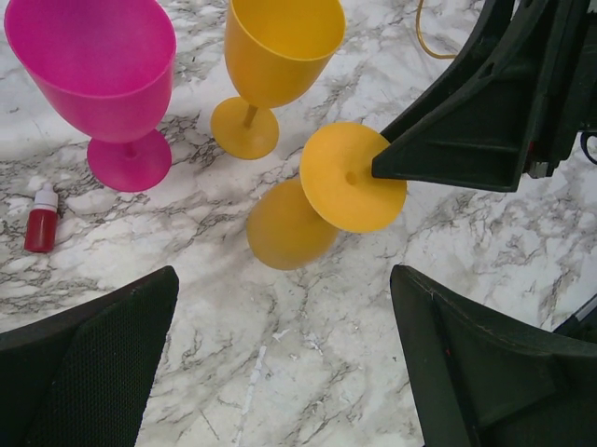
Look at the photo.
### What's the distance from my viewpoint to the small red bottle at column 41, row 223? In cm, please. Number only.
29.9

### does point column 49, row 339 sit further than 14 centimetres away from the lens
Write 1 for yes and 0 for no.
0

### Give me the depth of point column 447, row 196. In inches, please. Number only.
18.3

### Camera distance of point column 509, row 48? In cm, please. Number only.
16.8

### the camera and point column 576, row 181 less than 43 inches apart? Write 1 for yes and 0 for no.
1

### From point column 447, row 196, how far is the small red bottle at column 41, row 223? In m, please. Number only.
0.435

